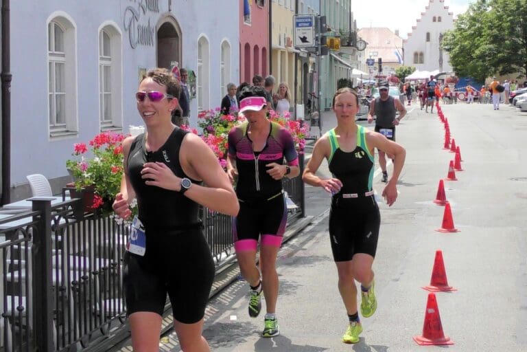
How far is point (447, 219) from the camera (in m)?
11.336
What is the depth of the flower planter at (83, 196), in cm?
643.0
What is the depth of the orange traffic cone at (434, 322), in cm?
636.3
